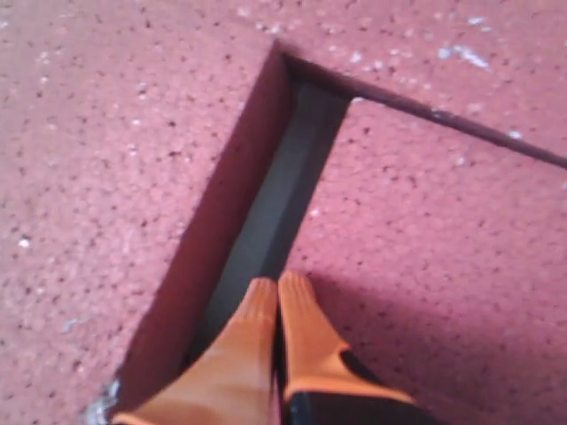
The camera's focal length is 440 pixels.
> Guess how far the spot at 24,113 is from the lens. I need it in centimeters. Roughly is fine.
12 centimeters
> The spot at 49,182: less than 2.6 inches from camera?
no
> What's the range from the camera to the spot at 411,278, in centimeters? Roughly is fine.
12 centimeters
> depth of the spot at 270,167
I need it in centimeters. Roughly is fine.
16 centimeters
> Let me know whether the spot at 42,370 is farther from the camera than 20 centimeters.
no
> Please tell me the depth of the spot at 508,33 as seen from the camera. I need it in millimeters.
116 millimeters
